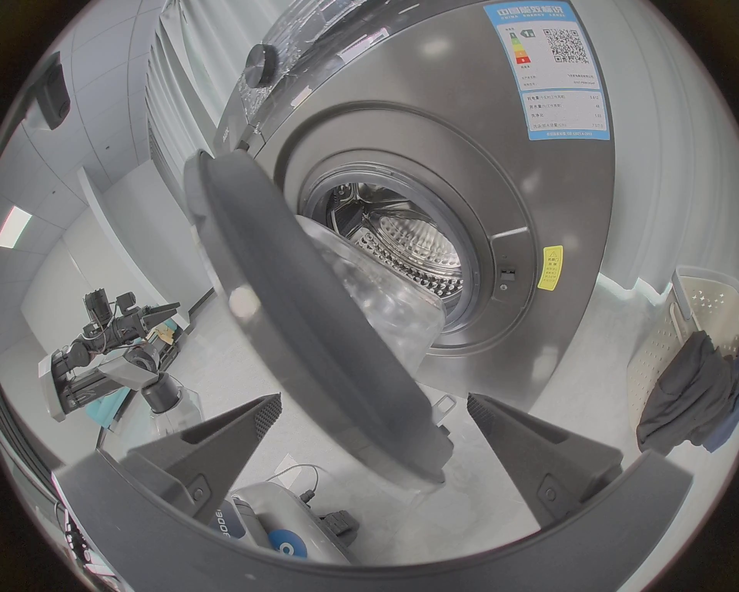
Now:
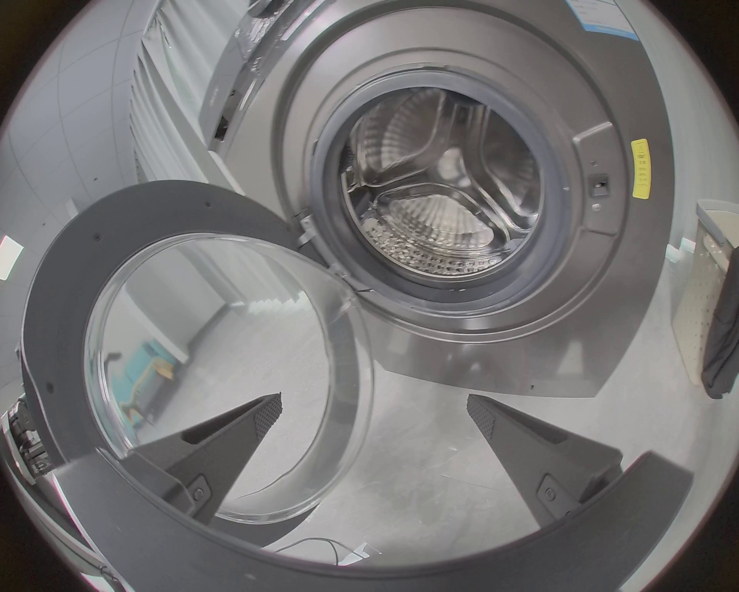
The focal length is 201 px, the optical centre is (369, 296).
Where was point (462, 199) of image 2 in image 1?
[437, 229]
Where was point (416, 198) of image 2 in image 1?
[401, 219]
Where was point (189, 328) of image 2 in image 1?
[190, 295]
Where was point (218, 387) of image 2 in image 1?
[217, 356]
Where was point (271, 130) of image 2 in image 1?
[273, 180]
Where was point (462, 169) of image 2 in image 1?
hidden
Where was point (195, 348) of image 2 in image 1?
[195, 315]
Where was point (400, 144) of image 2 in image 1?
hidden
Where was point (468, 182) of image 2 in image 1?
hidden
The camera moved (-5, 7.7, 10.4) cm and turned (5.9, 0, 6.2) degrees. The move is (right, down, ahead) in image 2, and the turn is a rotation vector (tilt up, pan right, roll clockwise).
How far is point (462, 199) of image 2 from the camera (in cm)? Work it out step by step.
Same point in image 1: (437, 229)
Lens distortion: too large to triangulate
Depth by eye ≈ 42.7 cm
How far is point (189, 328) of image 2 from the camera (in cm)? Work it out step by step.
Same point in image 1: (190, 295)
Lens distortion: too large to triangulate
Depth by eye ≈ 226.1 cm
